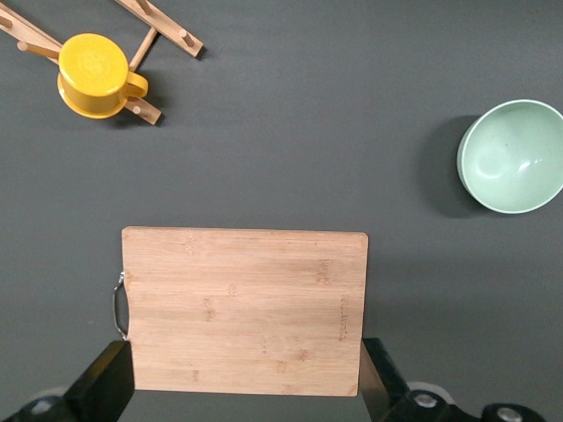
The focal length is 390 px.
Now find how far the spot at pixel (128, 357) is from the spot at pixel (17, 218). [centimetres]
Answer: 48.9
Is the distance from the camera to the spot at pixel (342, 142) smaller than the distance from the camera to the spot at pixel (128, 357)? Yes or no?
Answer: No.
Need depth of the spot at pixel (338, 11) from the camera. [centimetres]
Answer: 49.1
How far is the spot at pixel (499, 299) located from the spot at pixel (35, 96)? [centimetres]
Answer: 68.5
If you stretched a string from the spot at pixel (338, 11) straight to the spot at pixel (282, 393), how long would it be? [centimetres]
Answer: 52.1
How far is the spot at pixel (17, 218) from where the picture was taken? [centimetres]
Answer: 52.4
